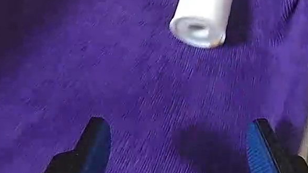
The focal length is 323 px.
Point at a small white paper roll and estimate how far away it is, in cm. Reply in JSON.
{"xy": [202, 10], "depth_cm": 16.2}
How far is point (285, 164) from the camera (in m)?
0.09
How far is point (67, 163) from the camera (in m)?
0.09
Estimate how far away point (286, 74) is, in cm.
15.0
